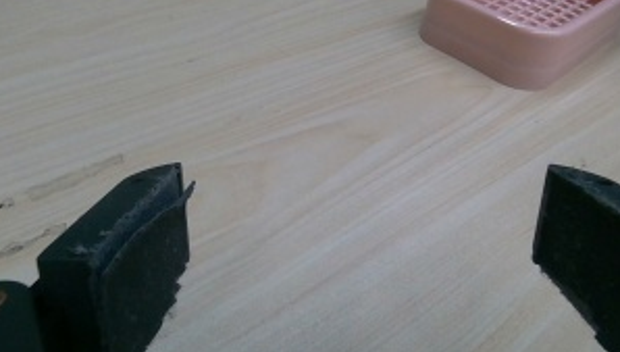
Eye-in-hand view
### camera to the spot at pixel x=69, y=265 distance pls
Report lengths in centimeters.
6.3 centimeters

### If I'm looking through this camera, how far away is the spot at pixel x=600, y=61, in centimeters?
26.8 centimeters

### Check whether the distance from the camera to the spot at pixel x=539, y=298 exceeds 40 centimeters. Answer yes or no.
no

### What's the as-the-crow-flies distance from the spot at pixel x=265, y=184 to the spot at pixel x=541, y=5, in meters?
0.221 meters

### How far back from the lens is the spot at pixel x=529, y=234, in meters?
0.182 meters

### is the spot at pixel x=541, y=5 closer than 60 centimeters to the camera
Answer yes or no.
yes

